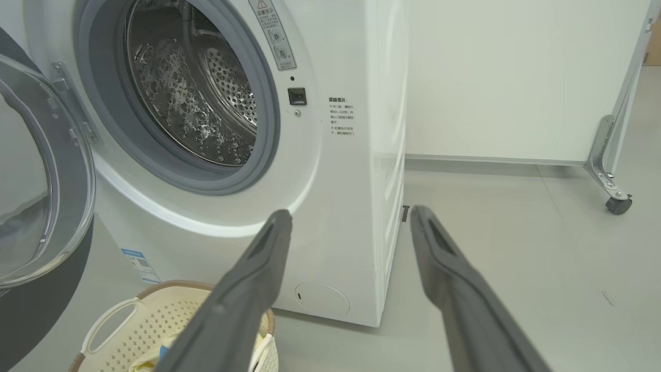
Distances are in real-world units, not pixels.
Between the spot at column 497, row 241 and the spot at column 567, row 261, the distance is 0.152m.
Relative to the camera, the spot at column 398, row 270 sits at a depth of 0.704m.
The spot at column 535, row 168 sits 1.003m from the camera.
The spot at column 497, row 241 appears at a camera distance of 0.743m.
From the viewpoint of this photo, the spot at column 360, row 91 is 0.324m away.
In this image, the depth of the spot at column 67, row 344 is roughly 0.645m.
